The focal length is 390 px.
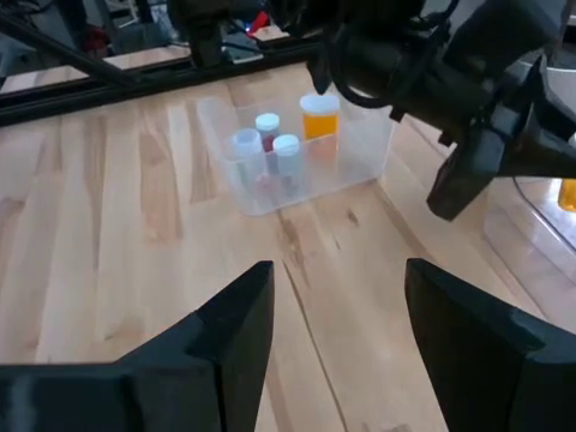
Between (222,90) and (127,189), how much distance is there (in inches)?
9.35

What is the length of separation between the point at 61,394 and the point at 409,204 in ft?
1.313

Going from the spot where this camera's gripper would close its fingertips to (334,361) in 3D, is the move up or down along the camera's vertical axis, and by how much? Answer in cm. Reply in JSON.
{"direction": "down", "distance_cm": 9.4}

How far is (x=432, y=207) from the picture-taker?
9.25 inches

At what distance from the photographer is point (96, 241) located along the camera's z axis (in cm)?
41.9

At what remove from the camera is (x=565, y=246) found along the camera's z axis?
346mm

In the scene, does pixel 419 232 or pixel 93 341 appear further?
pixel 419 232

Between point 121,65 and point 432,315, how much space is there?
2.485ft

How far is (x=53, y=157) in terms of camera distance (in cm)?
54.0

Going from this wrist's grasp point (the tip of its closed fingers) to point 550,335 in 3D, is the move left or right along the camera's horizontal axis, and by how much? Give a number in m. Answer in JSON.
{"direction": "right", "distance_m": 0.026}

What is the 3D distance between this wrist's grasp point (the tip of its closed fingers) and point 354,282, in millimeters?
246

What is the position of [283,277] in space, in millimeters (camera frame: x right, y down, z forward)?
(-3, 57, 361)

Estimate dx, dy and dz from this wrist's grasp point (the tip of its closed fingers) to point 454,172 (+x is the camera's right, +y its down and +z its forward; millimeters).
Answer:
(77, -43, 107)

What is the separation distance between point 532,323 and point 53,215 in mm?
497

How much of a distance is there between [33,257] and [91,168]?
0.469ft

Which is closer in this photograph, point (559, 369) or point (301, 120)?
point (559, 369)

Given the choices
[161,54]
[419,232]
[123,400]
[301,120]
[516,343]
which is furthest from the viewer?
[161,54]

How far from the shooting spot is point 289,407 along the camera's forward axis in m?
0.280

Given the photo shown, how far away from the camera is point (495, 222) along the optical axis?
0.375m

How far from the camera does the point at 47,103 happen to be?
2.030ft

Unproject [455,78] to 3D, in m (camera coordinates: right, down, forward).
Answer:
(0.107, -0.088, 0.242)

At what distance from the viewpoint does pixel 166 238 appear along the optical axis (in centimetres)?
41.2

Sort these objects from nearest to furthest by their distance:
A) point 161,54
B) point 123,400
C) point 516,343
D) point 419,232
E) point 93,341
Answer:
point 123,400 → point 516,343 → point 93,341 → point 419,232 → point 161,54

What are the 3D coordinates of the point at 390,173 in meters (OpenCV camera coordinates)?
(0.119, -0.049, 0.445)

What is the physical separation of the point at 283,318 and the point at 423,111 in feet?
0.648

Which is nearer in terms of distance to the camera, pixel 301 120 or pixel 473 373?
pixel 473 373

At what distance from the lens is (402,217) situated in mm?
395
